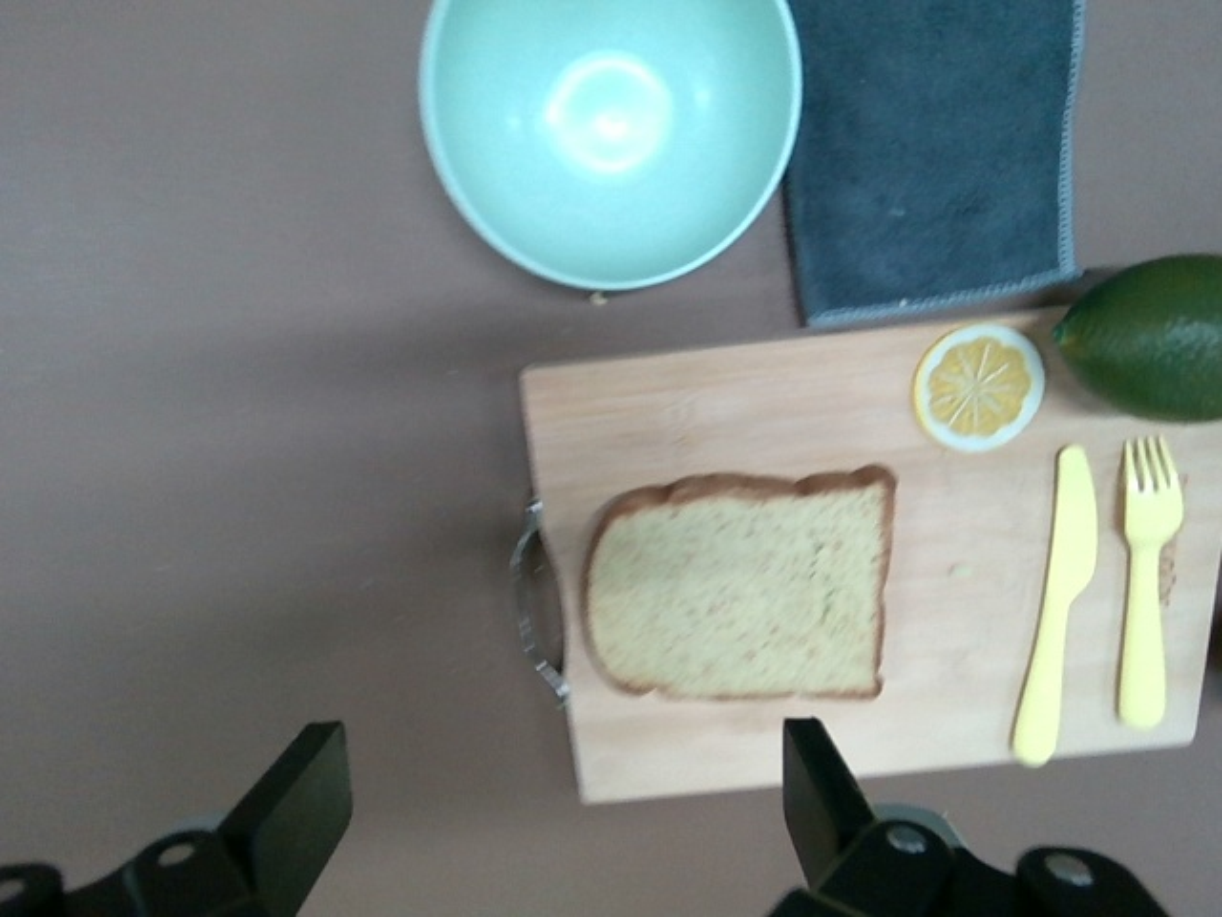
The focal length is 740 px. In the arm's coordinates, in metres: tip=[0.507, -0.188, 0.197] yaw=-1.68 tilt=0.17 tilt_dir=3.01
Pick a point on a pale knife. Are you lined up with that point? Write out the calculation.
Pale knife: pixel (1075, 516)
Going straight down, the gripper lands at: (588, 472)
Error right in the picture: about 0.233 m
Error up in the picture: about -0.025 m
Picture right, in the arm's axes = (cos(yaw), sin(yaw)) = (cos(-1.68), sin(-1.68)) = (-0.109, -0.994)
Picture up, in the arm's axes = (-sin(yaw), cos(yaw)) = (0.994, -0.109)
Move = error right * picture right + error up * picture up = 0.233 * (-0.109, -0.994) + (-0.025) * (0.994, -0.109) = (-0.050, -0.229) m
Target = tip + move = (0.507, -0.188) + (-0.050, -0.229) = (0.457, -0.417) m
Distance to move = sqrt((-0.050)^2 + (-0.229)^2) = 0.234 m
Lined up (within 0.02 m)? 0.234 >= 0.02, so no
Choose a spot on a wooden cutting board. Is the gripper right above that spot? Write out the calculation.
Wooden cutting board: pixel (799, 405)
Going straight down, the gripper lands at: (588, 472)
Error right in the picture: about 0.096 m
Error up in the picture: about 0.031 m
Picture right, in the arm's axes = (cos(yaw), sin(yaw)) = (cos(-1.68), sin(-1.68)) = (-0.109, -0.994)
Picture up, in the arm's axes = (-sin(yaw), cos(yaw)) = (0.994, -0.109)
Move = error right * picture right + error up * picture up = 0.096 * (-0.109, -0.994) + 0.031 * (0.994, -0.109) = (0.020, -0.099) m
Target = tip + move = (0.507, -0.188) + (0.020, -0.099) = (0.527, -0.287) m
Distance to move = sqrt(0.020^2 + (-0.099)^2) = 0.101 m
Lined up (within 0.02 m)? 0.101 >= 0.02, so no
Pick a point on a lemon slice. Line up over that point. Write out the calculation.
Lemon slice: pixel (978, 386)
Going straight down, the gripper lands at: (588, 472)
Error right in the picture: about 0.177 m
Error up in the picture: about 0.039 m
Picture right, in the arm's axes = (cos(yaw), sin(yaw)) = (cos(-1.68), sin(-1.68)) = (-0.109, -0.994)
Picture up, in the arm's axes = (-sin(yaw), cos(yaw)) = (0.994, -0.109)
Move = error right * picture right + error up * picture up = 0.177 * (-0.109, -0.994) + 0.039 * (0.994, -0.109) = (0.019, -0.180) m
Target = tip + move = (0.507, -0.188) + (0.019, -0.180) = (0.526, -0.368) m
Distance to move = sqrt(0.019^2 + (-0.180)^2) = 0.181 m
Lined up to begin with (within 0.02 m)? 0.181 >= 0.02, so no
